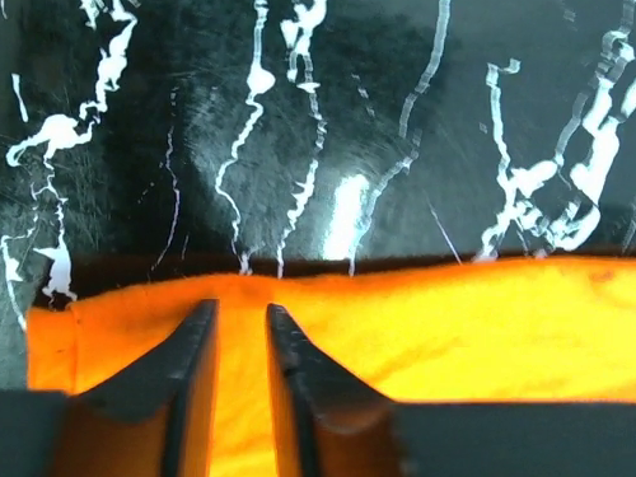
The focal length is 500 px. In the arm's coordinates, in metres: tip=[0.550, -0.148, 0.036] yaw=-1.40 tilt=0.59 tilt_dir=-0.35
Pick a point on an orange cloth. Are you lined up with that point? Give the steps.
Orange cloth: at (550, 328)
Going straight down, the gripper lands at: (229, 295)
Offset right in the image ≈ 0.141 m
Offset up in the image ≈ -0.032 m
Image right, in the arm's axes = (cos(yaw), sin(yaw)) = (cos(-1.40), sin(-1.40)) = (0.170, -0.985)
Image up, in the arm's axes = (-sin(yaw), cos(yaw)) = (0.985, 0.170)
Move = offset right * image right + offset up * image up = 0.141 * (0.170, -0.985) + (-0.032) * (0.985, 0.170) = (-0.008, -0.144) m
Target = tip + move = (0.550, -0.148) + (-0.008, -0.144) = (0.542, -0.292) m
Distance to move = sqrt((-0.008)^2 + (-0.144)^2) = 0.144 m
Lined up (within 0.02 m)? 0.144 >= 0.02, so no
